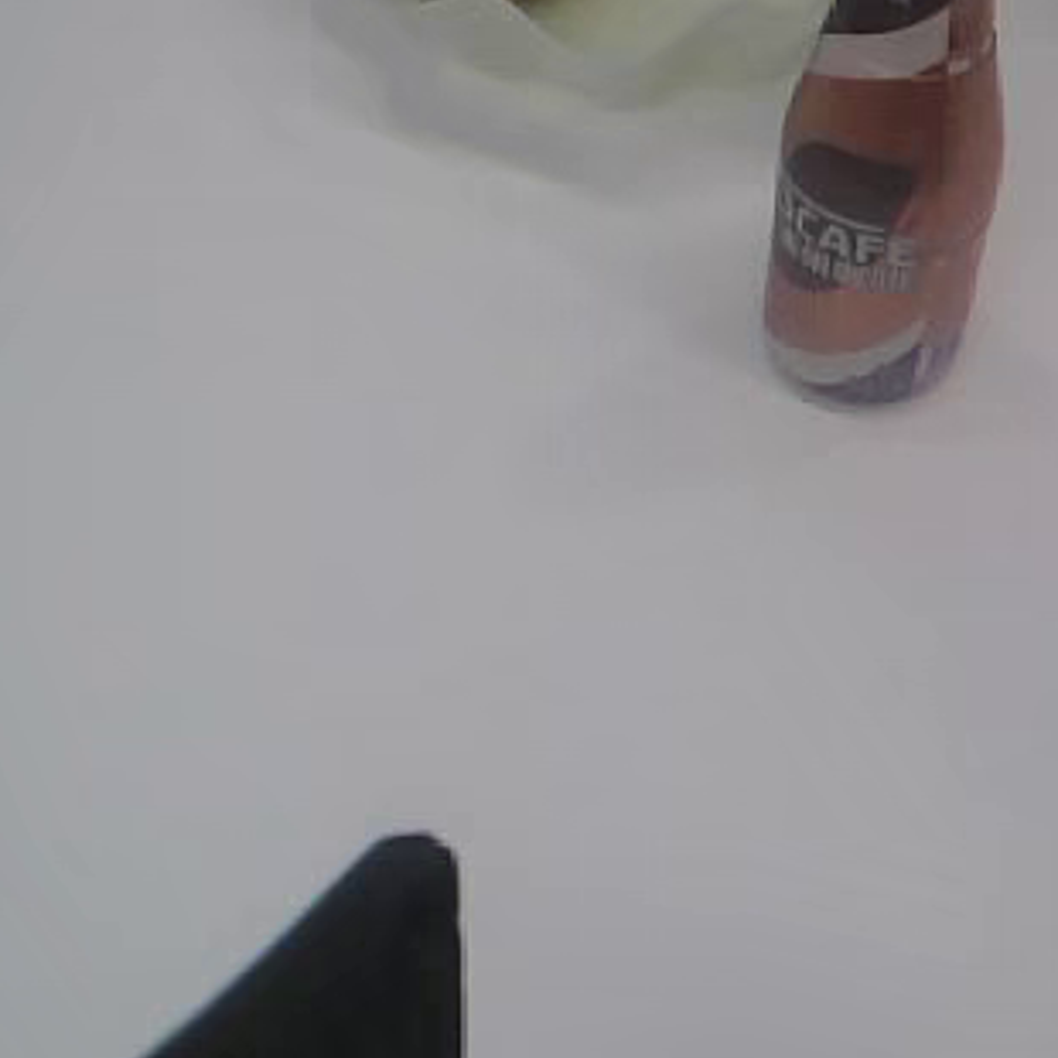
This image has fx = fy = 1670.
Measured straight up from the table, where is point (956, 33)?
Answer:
~11.1 cm.
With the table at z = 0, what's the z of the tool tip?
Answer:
~21.5 cm.
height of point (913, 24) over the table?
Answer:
~11.3 cm.
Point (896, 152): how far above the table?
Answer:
~8.4 cm.
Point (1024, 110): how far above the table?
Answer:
~0.0 cm.
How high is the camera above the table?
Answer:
~32.8 cm.
